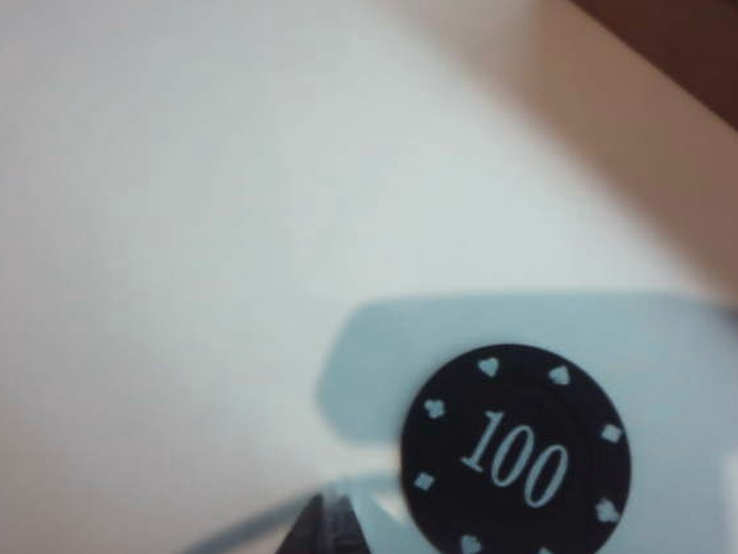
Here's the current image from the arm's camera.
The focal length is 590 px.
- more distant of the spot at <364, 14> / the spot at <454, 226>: The spot at <364, 14>
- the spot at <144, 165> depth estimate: 146 millimeters
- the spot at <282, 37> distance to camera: 149 millimeters
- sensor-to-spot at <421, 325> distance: 117 millimeters
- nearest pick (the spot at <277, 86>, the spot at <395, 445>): The spot at <395, 445>
